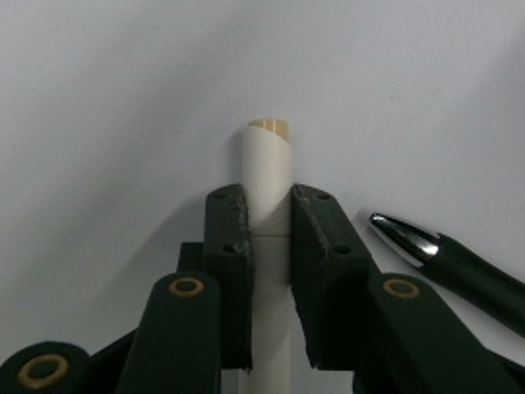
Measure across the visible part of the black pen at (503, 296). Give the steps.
Actual span: about 1.0 cm
Edges: (492, 316), (514, 280)
Span in the image = sqrt((514 - 492)^2 + (316 - 280)^2) = 42 px
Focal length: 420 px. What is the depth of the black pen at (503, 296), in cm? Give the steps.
Depth = focal length * actual span / span in the image = 420 * 1.0 / 42 = 10.0 cm
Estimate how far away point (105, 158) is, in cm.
11.3
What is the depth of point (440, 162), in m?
0.113
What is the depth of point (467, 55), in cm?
11.5
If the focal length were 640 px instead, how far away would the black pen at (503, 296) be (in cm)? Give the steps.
Depth = focal length * actual span / span in the image = 640 * 1.0 / 42 = 15.2 cm
